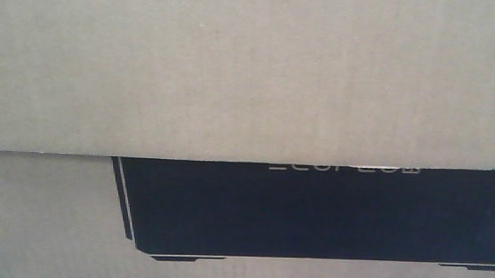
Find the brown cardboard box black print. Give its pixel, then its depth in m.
(207, 163), 0.240 m
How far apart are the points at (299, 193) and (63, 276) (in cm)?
16.4
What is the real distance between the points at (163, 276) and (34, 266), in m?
0.082
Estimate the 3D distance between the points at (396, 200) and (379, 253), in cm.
4.0
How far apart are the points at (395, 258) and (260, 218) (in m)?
0.090
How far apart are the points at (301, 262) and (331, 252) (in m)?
0.021
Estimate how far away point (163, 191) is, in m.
0.248
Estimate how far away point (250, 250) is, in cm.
27.1
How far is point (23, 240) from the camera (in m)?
0.265
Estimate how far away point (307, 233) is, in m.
0.264
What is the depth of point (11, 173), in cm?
24.0
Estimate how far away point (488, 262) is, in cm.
27.6
